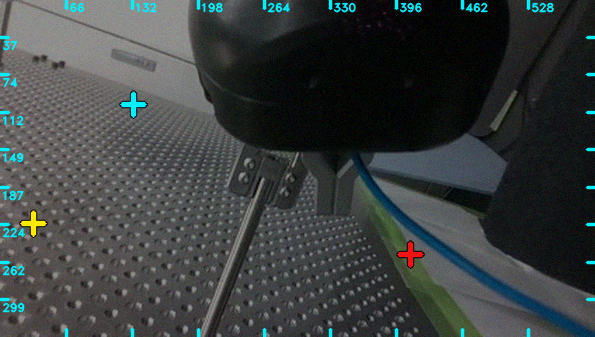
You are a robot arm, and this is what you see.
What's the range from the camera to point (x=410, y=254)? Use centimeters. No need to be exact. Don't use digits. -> fifty centimetres
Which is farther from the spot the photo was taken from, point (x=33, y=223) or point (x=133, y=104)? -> point (x=133, y=104)
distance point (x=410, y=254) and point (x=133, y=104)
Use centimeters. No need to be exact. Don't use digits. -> forty-seven centimetres
